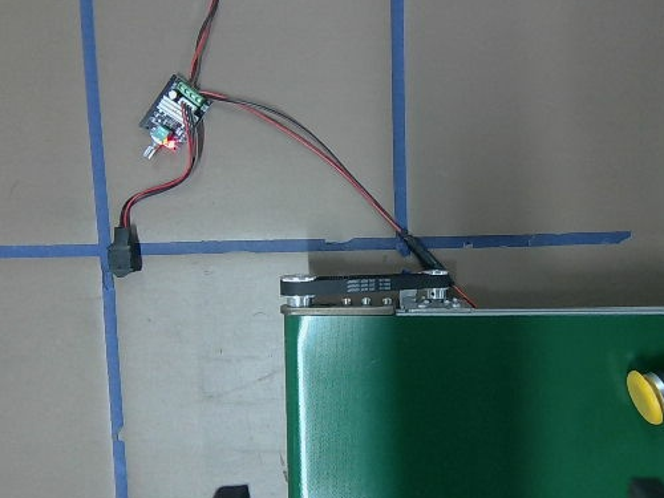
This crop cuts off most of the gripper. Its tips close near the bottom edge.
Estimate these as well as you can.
- tcp to the yellow button located at (643, 392) along the approach axis, how far
(1) 27cm (2) 13cm
- (1) 27cm
- What direction, left or right, puts the gripper in line with the yellow button located at (643, 392)?
(1) left (2) right
- (2) right
